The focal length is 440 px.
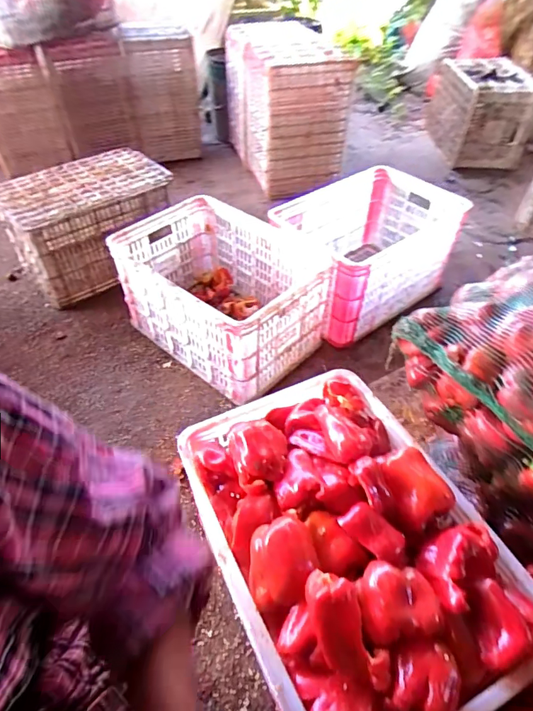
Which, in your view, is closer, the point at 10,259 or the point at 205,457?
the point at 205,457

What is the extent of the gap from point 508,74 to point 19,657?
2.58m

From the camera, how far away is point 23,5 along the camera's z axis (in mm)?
1733

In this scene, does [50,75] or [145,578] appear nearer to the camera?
[145,578]

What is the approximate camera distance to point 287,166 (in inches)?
71.93

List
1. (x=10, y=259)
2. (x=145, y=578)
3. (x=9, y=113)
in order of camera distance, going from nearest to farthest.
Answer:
(x=145, y=578) → (x=10, y=259) → (x=9, y=113)

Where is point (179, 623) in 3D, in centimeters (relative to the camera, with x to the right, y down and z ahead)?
(-6.2, 19.1, 31.0)

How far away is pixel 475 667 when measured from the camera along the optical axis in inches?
20.60

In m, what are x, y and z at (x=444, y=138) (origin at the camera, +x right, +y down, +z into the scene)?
(0.823, -1.004, 2.092)

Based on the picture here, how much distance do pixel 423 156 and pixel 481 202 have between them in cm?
51.9

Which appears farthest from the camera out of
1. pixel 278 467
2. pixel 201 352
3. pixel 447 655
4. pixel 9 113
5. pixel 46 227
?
pixel 9 113

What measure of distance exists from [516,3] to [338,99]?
1.22 metres

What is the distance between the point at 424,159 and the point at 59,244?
1.77 metres

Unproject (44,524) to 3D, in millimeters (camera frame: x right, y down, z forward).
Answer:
(-131, 99, 256)

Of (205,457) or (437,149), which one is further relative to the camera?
(437,149)

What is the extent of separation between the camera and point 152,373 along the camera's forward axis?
123.6cm

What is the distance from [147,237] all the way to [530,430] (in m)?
1.06

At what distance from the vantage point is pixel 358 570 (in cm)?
61.1

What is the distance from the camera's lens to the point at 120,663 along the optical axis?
11.74 inches

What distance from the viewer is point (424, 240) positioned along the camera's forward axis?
124.8 cm

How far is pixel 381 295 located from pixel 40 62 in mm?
1824

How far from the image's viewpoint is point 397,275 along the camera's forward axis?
48.63 inches

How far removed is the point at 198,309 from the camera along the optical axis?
1023 millimetres
